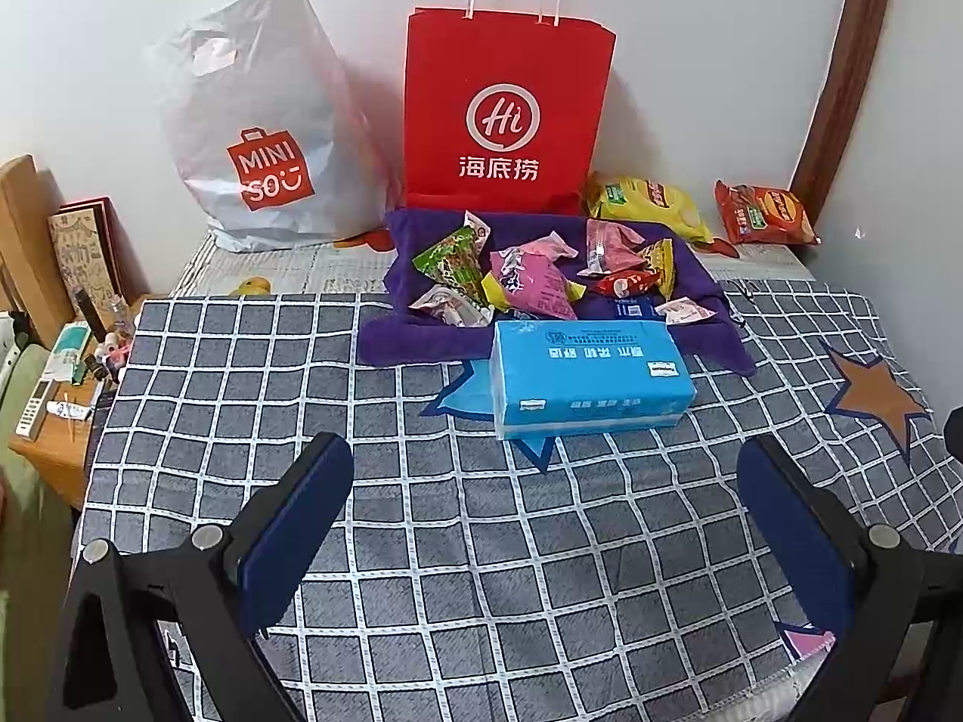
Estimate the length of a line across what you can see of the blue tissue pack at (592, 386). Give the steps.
Real size ≈ 9.4 cm
Opposite edges: (592, 320), (593, 433)
Size in the image = √((593 − 592)² + (433 − 320)²) = 113 px
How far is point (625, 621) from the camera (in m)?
0.256
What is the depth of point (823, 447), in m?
0.380
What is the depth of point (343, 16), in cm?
47.4
